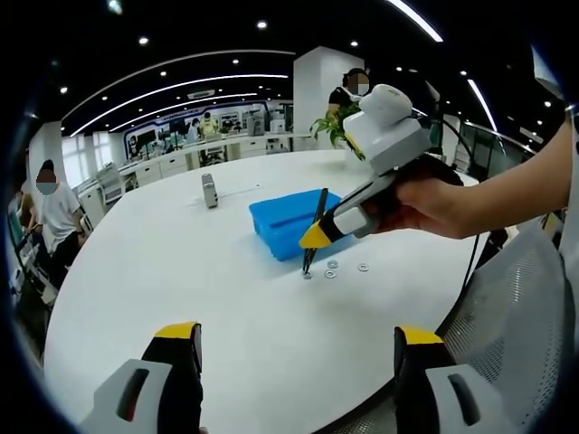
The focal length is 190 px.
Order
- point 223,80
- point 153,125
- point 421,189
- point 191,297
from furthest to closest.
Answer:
point 153,125
point 223,80
point 191,297
point 421,189

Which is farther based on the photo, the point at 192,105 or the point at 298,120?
the point at 192,105

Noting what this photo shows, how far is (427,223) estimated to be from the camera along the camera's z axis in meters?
0.174

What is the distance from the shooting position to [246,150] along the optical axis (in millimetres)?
2383

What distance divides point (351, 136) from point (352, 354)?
0.703 feet

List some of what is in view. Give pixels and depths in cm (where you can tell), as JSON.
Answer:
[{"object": "silver block", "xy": [210, 190], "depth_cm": 43.3}, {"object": "blue container", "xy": [285, 221], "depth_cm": 37.8}, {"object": "table", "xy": [181, 272], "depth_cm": 26.3}, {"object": "tweezers", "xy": [317, 215]}]

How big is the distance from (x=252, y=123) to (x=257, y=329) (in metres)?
3.221

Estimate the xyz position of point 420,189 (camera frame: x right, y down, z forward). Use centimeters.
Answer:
(10.4, -3.8, 13.9)

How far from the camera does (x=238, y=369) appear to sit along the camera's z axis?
0.149 m

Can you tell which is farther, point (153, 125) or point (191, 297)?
point (153, 125)

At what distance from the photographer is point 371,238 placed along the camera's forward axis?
0.339m

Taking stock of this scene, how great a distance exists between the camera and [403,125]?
12.5cm

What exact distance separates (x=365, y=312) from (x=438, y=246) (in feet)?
0.763

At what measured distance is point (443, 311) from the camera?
0.189 m

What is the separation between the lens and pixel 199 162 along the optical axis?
388.0 centimetres

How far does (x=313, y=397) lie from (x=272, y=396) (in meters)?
0.037

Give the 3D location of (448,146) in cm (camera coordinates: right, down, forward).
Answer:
(391.1, -226.7, 351.2)

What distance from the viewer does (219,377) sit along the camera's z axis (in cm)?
13.8
